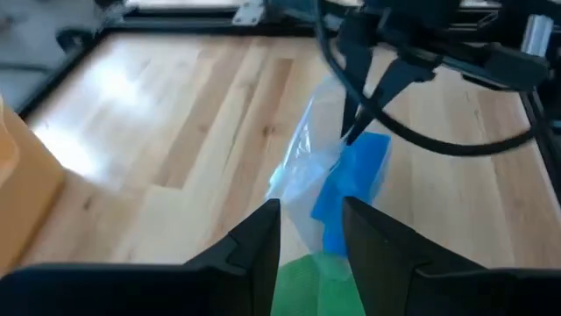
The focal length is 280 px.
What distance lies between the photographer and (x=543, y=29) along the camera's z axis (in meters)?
0.37

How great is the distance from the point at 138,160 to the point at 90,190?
0.07 meters

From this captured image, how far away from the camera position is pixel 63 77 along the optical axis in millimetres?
515

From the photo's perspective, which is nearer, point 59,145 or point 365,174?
point 365,174

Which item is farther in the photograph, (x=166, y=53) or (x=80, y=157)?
(x=166, y=53)

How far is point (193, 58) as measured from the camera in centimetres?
50.9

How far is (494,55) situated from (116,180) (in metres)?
0.41

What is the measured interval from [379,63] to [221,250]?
454mm

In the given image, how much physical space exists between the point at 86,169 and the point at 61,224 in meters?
0.08

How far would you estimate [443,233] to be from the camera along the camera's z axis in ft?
0.95

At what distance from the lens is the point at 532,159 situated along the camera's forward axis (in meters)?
0.32

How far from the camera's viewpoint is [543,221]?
284mm

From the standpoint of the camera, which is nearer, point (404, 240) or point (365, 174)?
point (404, 240)

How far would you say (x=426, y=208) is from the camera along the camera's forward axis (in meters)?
0.30

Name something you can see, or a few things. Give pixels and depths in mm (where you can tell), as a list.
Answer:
- bag (320,167)
- green bandage (306,281): 272 mm

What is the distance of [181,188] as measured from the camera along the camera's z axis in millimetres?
352

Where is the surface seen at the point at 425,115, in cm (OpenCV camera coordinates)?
(19.2, -6.0, 37.9)

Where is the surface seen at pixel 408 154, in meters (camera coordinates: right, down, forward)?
(0.155, -0.007, 0.346)
